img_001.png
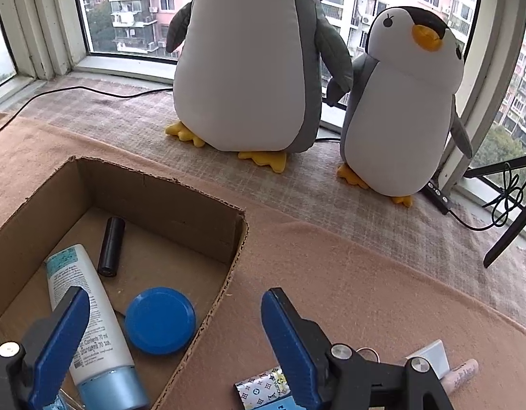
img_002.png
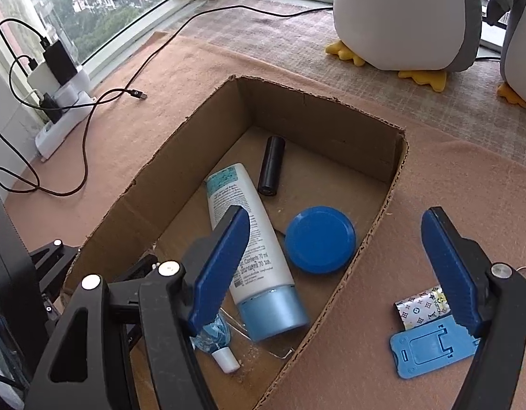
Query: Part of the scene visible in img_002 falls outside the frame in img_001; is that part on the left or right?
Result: left
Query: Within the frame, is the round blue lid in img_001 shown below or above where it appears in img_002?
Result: below
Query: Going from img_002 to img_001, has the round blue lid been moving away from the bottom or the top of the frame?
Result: the top
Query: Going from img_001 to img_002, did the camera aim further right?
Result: no
